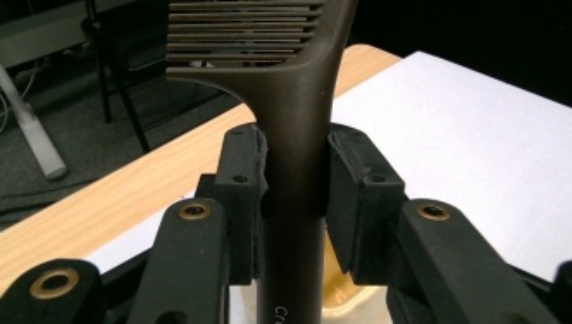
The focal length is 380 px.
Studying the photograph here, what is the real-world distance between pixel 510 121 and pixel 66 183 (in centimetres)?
128.7

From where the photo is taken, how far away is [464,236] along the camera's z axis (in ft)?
0.222

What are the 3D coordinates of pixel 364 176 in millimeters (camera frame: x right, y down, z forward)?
(17, 3, 82)

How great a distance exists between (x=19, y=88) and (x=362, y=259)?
1887 millimetres

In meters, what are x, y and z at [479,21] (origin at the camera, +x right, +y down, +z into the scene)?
(0.535, -0.389, 1.049)

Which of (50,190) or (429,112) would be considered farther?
(50,190)

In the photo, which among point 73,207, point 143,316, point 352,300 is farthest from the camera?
point 73,207

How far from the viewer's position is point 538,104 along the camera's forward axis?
0.451 metres

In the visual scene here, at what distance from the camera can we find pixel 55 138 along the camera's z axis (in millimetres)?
1386

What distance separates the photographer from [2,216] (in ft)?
3.724

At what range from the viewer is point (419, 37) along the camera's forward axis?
120.8 centimetres

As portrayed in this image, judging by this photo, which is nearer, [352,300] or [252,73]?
[252,73]

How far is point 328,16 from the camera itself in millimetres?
95

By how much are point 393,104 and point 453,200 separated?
5.76 inches

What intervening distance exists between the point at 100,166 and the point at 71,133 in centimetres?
25.1

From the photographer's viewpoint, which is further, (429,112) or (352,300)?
(429,112)

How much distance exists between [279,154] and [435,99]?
40.7 centimetres

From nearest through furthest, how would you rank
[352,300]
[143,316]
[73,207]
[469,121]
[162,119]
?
[143,316], [352,300], [73,207], [469,121], [162,119]

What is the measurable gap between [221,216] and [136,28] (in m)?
1.166

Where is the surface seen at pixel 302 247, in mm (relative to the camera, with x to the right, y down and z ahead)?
(4, 23, 104)

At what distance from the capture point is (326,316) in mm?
160

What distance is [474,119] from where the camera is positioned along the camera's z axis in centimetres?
42.9

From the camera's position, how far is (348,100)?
0.451m
